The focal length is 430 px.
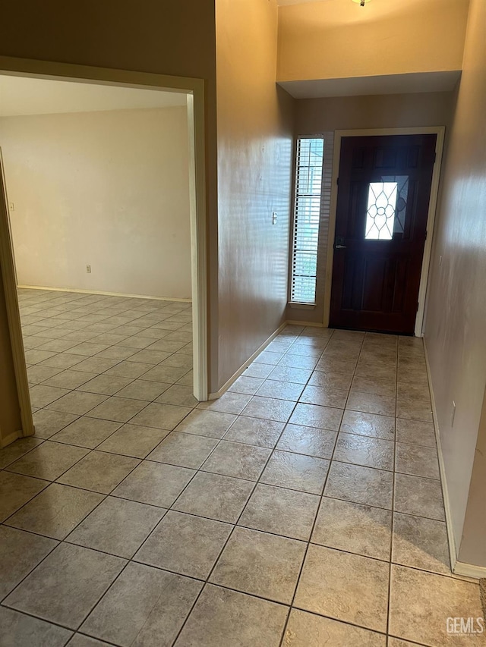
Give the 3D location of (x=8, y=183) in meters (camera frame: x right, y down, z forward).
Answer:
(-3.59, -2.14, 6.64)

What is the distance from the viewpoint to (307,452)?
247 centimetres

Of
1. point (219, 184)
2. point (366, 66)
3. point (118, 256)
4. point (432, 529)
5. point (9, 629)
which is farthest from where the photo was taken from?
point (118, 256)

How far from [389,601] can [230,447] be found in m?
1.16

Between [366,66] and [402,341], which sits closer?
[366,66]

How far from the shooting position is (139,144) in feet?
19.3

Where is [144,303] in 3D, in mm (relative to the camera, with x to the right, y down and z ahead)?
(-1385, -278, 6102)

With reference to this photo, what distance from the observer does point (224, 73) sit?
2.74 meters

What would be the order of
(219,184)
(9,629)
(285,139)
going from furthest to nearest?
(285,139) > (219,184) > (9,629)

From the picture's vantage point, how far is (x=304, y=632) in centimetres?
143

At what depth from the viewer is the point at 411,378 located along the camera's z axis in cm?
353

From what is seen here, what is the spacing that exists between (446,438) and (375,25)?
3239 millimetres

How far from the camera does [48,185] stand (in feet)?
21.2

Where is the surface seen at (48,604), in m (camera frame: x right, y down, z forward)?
(-0.68, 0.99, 1.52)

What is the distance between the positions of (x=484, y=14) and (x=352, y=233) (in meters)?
2.39

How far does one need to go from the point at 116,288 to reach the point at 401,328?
4125 millimetres

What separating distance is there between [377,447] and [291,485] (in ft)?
2.15

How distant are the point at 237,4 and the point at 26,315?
4.14m

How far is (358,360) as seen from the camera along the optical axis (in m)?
3.91

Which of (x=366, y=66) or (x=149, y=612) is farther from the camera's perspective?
(x=366, y=66)

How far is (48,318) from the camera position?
5254 mm

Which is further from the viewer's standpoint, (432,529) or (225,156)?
(225,156)

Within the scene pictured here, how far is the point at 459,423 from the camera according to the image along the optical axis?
1.91 meters
